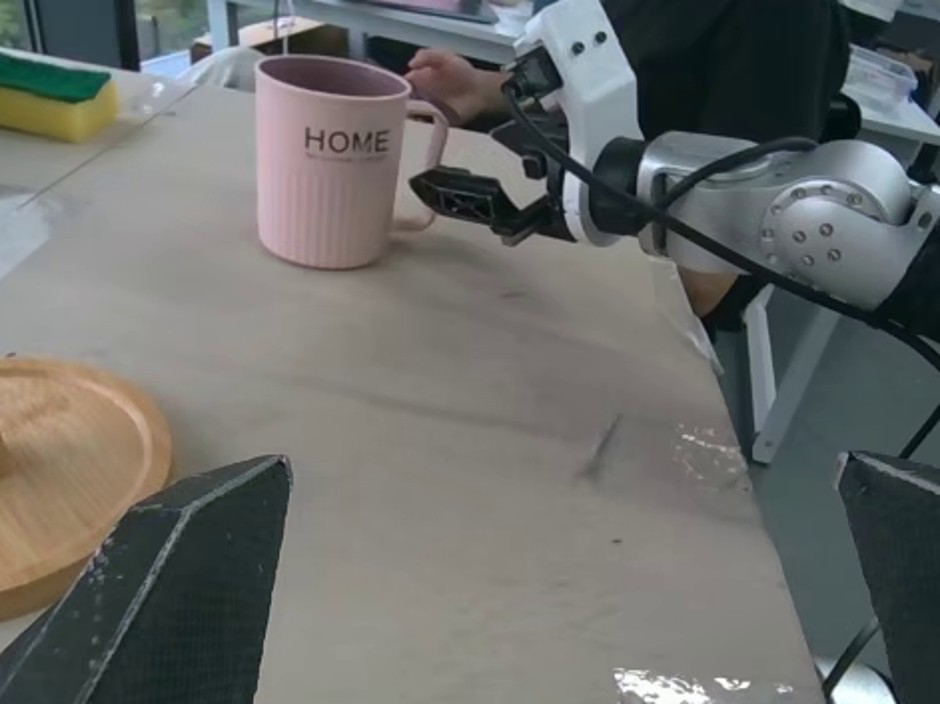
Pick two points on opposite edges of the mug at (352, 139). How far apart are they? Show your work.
True size ≈ 12.1 cm
Edge pixels: (352, 62), (352, 266)
Apparent size = 266 - 62 = 204 px
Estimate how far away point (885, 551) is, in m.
0.09
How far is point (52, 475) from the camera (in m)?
0.26
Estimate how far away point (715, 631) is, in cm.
28.1
